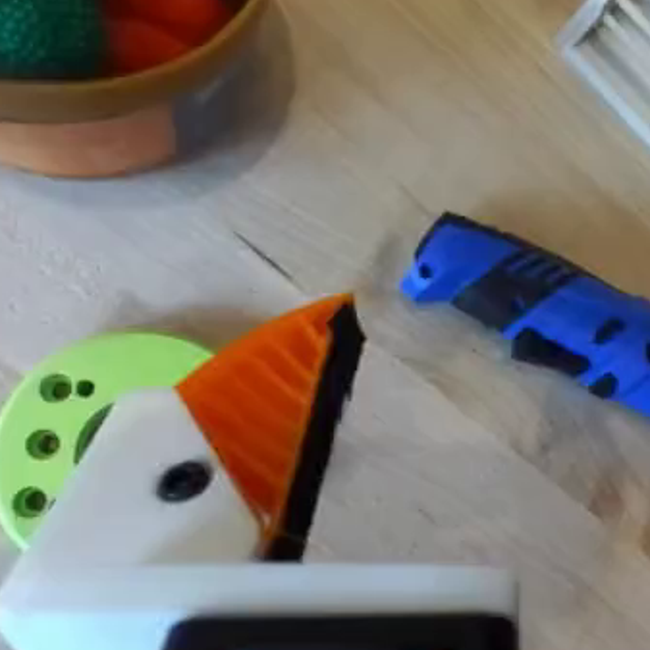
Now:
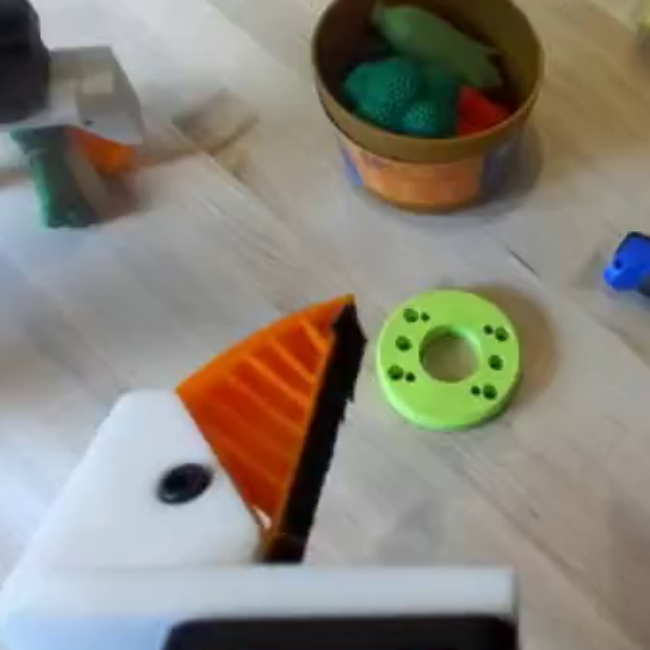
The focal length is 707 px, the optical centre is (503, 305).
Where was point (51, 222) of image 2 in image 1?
out of view
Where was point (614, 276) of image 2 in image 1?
[420, 289]
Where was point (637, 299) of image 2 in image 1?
[452, 315]
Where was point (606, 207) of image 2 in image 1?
[401, 162]
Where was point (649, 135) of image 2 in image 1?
[464, 42]
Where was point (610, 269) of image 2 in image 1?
[413, 275]
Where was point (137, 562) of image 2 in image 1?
on the gripper
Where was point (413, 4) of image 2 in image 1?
out of view
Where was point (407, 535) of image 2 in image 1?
out of view
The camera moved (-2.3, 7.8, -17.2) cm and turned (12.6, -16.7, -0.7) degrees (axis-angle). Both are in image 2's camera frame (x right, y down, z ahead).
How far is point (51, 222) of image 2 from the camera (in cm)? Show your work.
Match in image 1: out of view, so can't triangulate
Depth by eye: about 44.2 cm
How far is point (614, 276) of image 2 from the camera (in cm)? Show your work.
Match in image 1: (420, 289)
Lens distortion: small
Corrected for the turn = (420, 289) rotated by (-12.6, 16.7, 0.7) degrees = (628, 448)
Parallax in y = 448 - 276 = 172 px
Pixels from centre = 448 - 305 = 143 px
Depth = (focal length * move down - pixels from centre * move ahead) / parallax = (707 * 7.8 - 143 * (-17.2)) / 172 = (5514.6 - (-2459.6)) / 172 = 7974.2 / 172 = 46.4 cm
